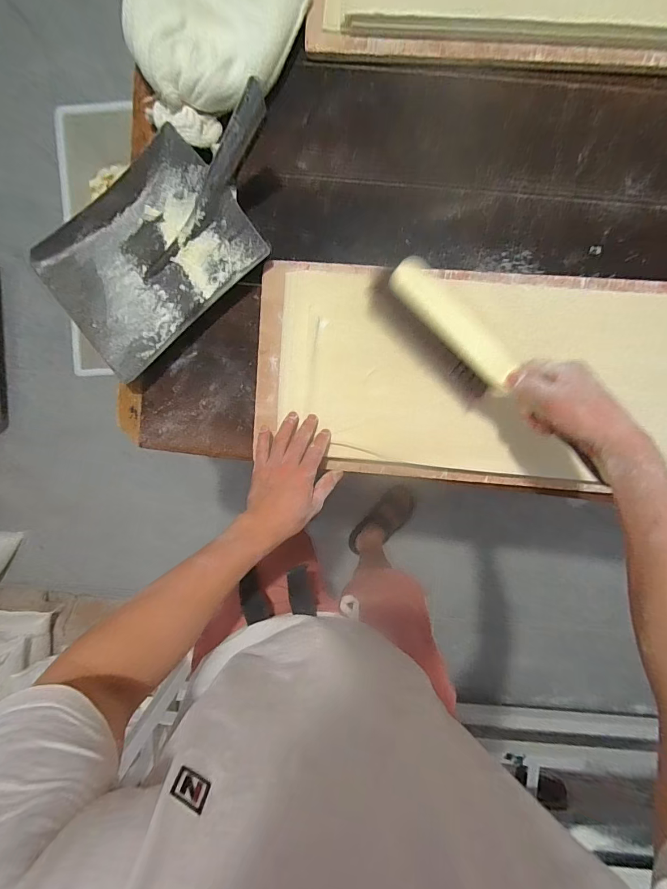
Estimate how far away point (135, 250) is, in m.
0.479
